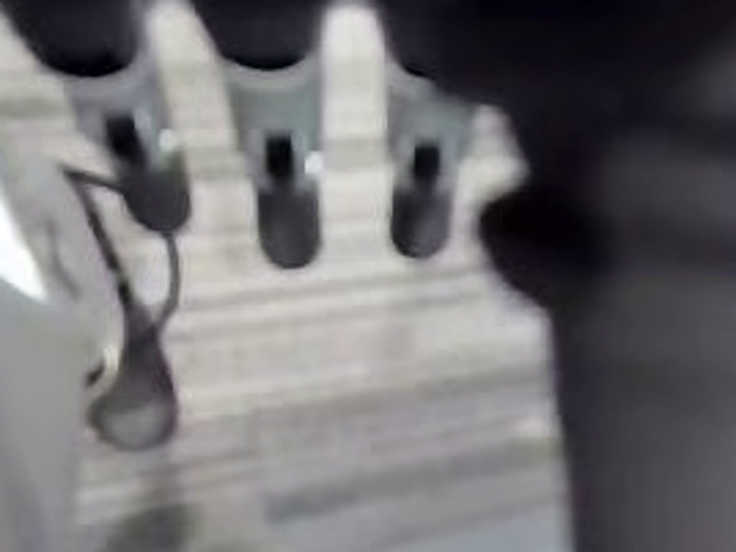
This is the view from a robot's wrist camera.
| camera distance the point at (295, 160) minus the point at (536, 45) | 0.124 m |
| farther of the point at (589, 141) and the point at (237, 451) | the point at (237, 451) |
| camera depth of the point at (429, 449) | 0.650 m |
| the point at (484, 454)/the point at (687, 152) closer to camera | the point at (687, 152) |
